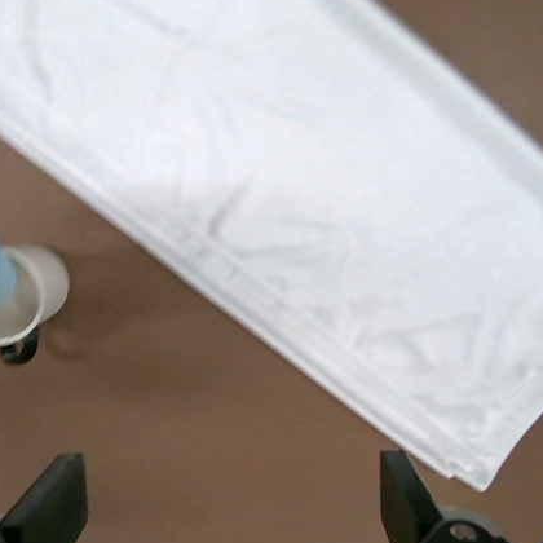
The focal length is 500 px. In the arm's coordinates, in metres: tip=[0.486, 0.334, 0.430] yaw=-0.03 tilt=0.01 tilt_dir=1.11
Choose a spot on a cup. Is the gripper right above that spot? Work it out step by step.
Cup: pixel (49, 292)
Where the gripper would land: (252, 292)
Offset right in the image: about -0.194 m
Offset up in the image: about 0.009 m
Image right, in the arm's axes = (cos(yaw), sin(yaw)) = (cos(-0.03), sin(-0.03)) = (1.000, -0.030)
Image up, in the arm's axes = (-sin(yaw), cos(yaw)) = (0.030, 1.000)
Move = offset right * image right + offset up * image up = -0.194 * (1.000, -0.030) + 0.009 * (0.030, 1.000) = (-0.194, 0.015) m
Target = tip + move = (0.486, 0.334) + (-0.194, 0.015) = (0.292, 0.349) m
Length of the move = sqrt((-0.194)^2 + 0.015^2) = 0.195 m
Lined up (within 0.02 m)? 0.195 >= 0.02, so no
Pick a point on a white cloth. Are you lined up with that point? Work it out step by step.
White cloth: pixel (239, 110)
Where the gripper would land: (252, 292)
Offset right in the image: about -0.011 m
Offset up in the image: about 0.189 m
Image right, in the arm's axes = (cos(yaw), sin(yaw)) = (cos(-0.03), sin(-0.03)) = (1.000, -0.030)
Image up, in the arm's axes = (-sin(yaw), cos(yaw)) = (0.030, 1.000)
Move = offset right * image right + offset up * image up = -0.011 * (1.000, -0.030) + 0.189 * (0.030, 1.000) = (-0.005, 0.189) m
Target = tip + move = (0.486, 0.334) + (-0.005, 0.189) = (0.481, 0.523) m
Length of the move = sqrt((-0.005)^2 + 0.189^2) = 0.189 m
Lined up (within 0.02 m)? 0.189 >= 0.02, so no
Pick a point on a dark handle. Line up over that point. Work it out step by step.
Dark handle: pixel (26, 351)
Where the gripper would land: (252, 292)
Offset right in the image: about -0.236 m
Offset up in the image: about -0.056 m
Image right, in the arm's axes = (cos(yaw), sin(yaw)) = (cos(-0.03), sin(-0.03)) = (1.000, -0.030)
Image up, in the arm's axes = (-sin(yaw), cos(yaw)) = (0.030, 1.000)
Move = offset right * image right + offset up * image up = -0.236 * (1.000, -0.030) + (-0.056) * (0.030, 1.000) = (-0.238, -0.049) m
Target = tip + move = (0.486, 0.334) + (-0.238, -0.049) = (0.248, 0.285) m
Length of the move = sqrt((-0.238)^2 + (-0.049)^2) = 0.243 m
Lined up before the move (within 0.02 m)? 0.243 >= 0.02, so no
